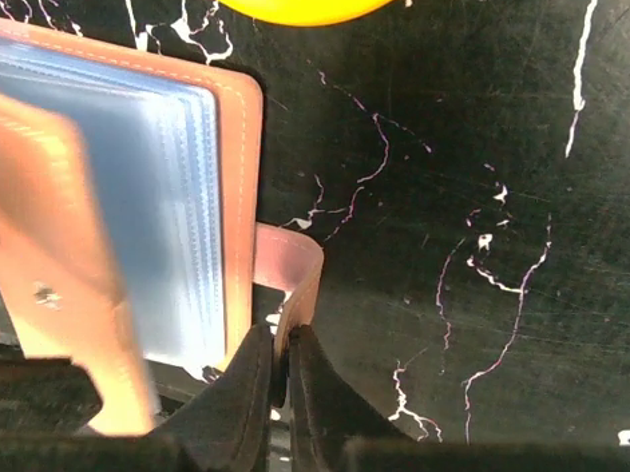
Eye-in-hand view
- Estimate how far pixel (x=486, y=332) lies from pixel (x=498, y=273) in the physical scene. Tell me briefly.
- Pixel (x=498, y=273) and pixel (x=486, y=332) are 2.1 cm apart.
- How far from the sleeves at pixel (x=163, y=233) is the card holder at pixel (x=42, y=193)? Use a full sentence.
- The actual distance between the card holder at pixel (x=42, y=193) and the sleeves at pixel (x=163, y=233) is close to 4.1 cm.
- Measured from the camera, is pixel (x=486, y=332) farther than pixel (x=225, y=59)? Yes or no?
- Yes
